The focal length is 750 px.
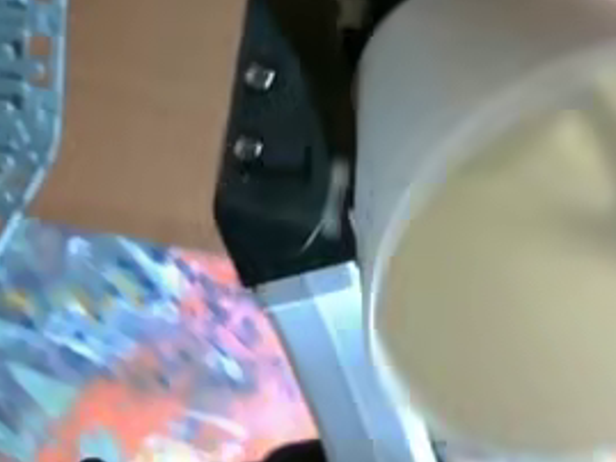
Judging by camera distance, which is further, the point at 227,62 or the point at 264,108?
the point at 227,62

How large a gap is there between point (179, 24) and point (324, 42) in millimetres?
721

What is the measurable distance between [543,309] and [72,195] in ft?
2.932

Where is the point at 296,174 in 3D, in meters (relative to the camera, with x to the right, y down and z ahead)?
(-0.004, -0.015, 0.198)

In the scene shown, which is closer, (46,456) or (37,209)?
(37,209)

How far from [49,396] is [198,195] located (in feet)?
1.432

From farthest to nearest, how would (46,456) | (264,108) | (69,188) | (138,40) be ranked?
1. (46,456)
2. (69,188)
3. (138,40)
4. (264,108)

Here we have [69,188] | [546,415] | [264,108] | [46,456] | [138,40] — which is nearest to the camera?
[546,415]

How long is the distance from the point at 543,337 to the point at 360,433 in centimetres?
26.8

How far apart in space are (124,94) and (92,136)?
71 mm

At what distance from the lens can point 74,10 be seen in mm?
842

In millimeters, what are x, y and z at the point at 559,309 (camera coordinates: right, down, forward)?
(42, 14, 140)

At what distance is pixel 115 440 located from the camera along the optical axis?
1.167m

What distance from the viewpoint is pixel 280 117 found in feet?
0.643

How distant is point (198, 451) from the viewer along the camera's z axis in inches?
46.37

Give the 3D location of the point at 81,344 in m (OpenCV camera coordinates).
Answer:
(-0.341, 0.171, 1.080)

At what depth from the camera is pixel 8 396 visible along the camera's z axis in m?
1.124

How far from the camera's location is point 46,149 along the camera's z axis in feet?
2.539

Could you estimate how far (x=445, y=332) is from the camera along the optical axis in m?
0.137

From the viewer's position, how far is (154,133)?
3.025 ft

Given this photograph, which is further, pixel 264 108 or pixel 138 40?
pixel 138 40

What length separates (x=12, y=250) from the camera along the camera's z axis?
3.286 ft

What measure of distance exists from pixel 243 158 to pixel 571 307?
0.097 m
